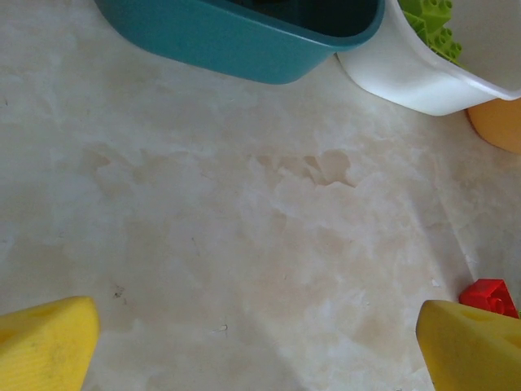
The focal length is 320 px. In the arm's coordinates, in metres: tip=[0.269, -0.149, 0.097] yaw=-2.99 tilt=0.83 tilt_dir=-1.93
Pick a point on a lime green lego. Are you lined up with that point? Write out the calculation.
Lime green lego: pixel (426, 15)
Spot straight below the gripper: (181, 298)
Error right in the picture: about 0.163 m
Error up in the picture: about 0.205 m
Picture right, in the arm's axes = (cos(yaw), sin(yaw)) = (cos(-2.99), sin(-2.99)) = (-0.989, -0.151)
Picture up, in the arm's axes = (-sin(yaw), cos(yaw)) = (0.151, -0.989)
Move = error right * picture right + error up * picture up = 0.163 * (-0.989, -0.151) + 0.205 * (0.151, -0.989) = (-0.130, -0.227) m
Goal = tip + move = (0.269, -0.149) + (-0.130, -0.227) = (0.139, -0.376) m
Length of the move = sqrt((-0.130)^2 + (-0.227)^2) = 0.262 m
Lined up (within 0.02 m)? 0.262 >= 0.02, so no
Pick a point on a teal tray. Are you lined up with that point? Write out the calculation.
Teal tray: pixel (266, 41)
Spot straight below the gripper: (181, 298)
Error right in the picture: about 0.019 m
Error up in the picture: about 0.122 m
Picture right, in the arm's axes = (cos(yaw), sin(yaw)) = (cos(-2.99), sin(-2.99)) = (-0.989, -0.151)
Picture up, in the arm's axes = (-sin(yaw), cos(yaw)) = (0.151, -0.989)
Move = error right * picture right + error up * picture up = 0.019 * (-0.989, -0.151) + 0.122 * (0.151, -0.989) = (0.000, -0.124) m
Goal = tip + move = (0.269, -0.149) + (0.000, -0.124) = (0.269, -0.273) m
Length of the move = sqrt(0.000^2 + (-0.124)^2) = 0.124 m
Lined up (within 0.02 m)? 0.124 >= 0.02, so no
